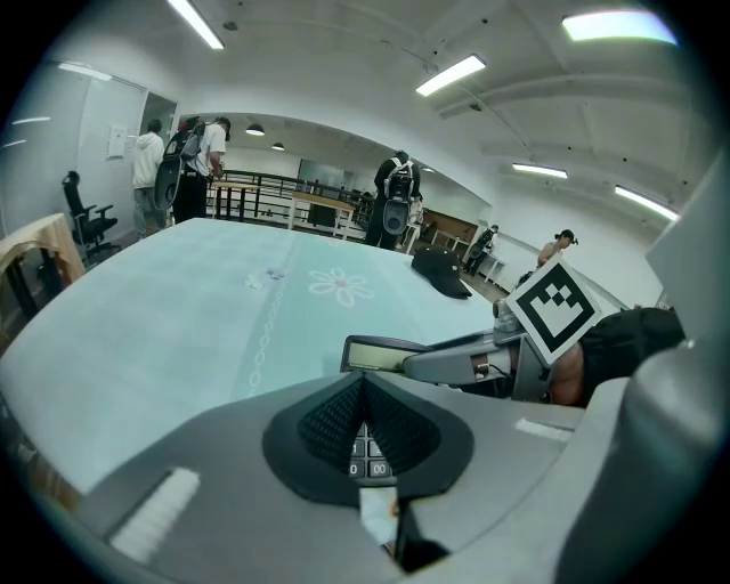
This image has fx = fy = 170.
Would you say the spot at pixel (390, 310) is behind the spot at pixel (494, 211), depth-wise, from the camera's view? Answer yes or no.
no
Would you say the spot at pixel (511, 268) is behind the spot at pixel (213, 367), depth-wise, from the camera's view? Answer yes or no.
yes
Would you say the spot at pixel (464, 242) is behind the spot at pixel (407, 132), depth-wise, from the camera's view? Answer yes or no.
yes
